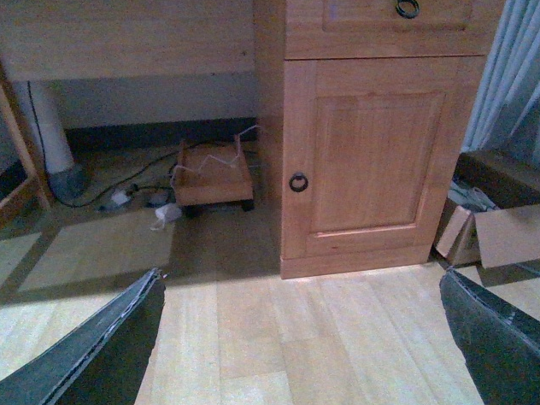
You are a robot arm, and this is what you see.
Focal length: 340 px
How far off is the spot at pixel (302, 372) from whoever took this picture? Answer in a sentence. The estimated depth of the spot at pixel (302, 372) from the camera is 655 millimeters.
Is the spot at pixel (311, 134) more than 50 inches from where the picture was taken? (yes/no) No.
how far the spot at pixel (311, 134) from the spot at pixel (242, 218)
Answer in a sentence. The distance of the spot at pixel (311, 134) from the spot at pixel (242, 218) is about 514 millimeters.
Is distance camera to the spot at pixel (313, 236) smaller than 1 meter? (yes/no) Yes.
